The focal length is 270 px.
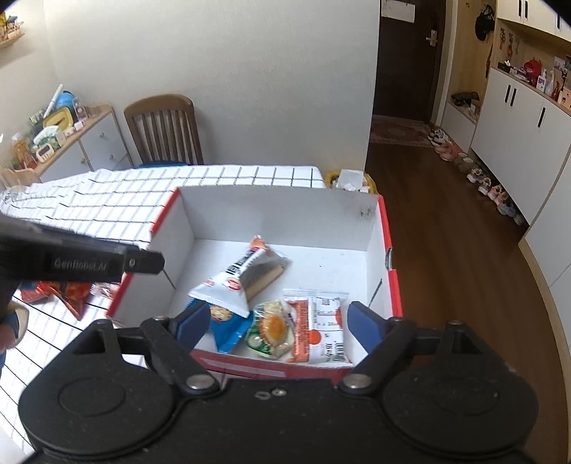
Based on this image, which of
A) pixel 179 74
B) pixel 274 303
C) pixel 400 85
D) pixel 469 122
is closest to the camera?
pixel 274 303

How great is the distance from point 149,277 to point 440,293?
1.231m

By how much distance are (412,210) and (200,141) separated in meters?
1.264

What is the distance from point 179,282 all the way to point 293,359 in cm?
19.4

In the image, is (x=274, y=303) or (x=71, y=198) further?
(x=71, y=198)

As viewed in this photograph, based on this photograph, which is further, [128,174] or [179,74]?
[179,74]

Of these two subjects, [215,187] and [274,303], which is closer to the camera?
[274,303]

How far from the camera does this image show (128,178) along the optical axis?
551 mm

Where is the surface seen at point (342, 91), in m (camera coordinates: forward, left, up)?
(0.951, -0.256, 0.632)

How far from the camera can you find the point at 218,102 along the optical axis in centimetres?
102.3

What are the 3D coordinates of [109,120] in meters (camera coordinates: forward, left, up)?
(1.000, 0.839, 0.604)

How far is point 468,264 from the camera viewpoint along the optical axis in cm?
117.5

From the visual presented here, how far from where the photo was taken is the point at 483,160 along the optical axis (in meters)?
1.575

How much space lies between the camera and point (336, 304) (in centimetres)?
28.4

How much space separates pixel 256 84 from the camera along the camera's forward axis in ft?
3.145

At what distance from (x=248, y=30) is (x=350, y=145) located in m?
0.684

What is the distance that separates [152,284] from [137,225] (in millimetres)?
208

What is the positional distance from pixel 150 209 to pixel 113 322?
30.9 cm

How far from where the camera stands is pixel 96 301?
1.091 ft

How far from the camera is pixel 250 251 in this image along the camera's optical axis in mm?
318

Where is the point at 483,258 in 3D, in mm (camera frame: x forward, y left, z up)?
(1191, -1157, -83)

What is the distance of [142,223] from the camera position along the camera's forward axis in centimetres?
44.2

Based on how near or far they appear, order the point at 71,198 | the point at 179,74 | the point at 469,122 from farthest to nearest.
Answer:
the point at 469,122, the point at 179,74, the point at 71,198
